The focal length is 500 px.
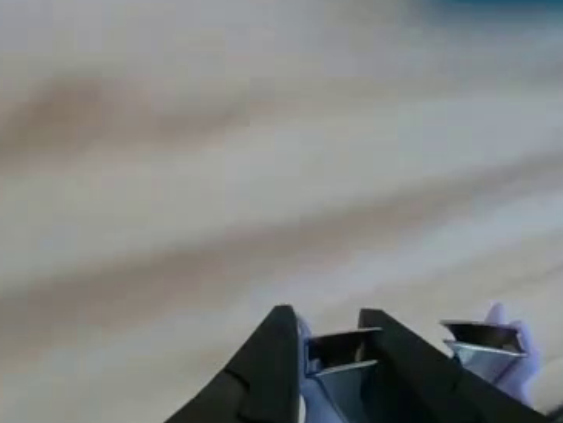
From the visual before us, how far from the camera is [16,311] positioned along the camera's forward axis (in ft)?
0.50

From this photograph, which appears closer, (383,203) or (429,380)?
(429,380)

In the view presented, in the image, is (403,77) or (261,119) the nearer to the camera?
(261,119)

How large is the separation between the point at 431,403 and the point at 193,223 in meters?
0.12

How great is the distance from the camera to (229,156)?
0.554 feet

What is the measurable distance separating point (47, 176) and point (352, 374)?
10.6cm

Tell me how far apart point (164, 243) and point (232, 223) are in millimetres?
25

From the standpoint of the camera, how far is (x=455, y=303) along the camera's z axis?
241mm

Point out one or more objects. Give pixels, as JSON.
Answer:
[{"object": "pale lavender staple remover", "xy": [491, 349]}]

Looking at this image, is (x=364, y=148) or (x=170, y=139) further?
(x=364, y=148)

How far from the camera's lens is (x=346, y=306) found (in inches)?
8.26

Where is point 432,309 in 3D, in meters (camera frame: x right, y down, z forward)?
(0.071, 0.046, 0.234)

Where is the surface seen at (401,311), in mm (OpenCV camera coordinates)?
(55, 45, 225)

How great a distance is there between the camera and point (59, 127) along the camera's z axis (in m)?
0.14

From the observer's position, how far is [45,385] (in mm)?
162

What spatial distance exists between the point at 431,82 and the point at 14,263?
161mm

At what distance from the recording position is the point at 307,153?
0.18 meters

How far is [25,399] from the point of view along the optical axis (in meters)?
0.16
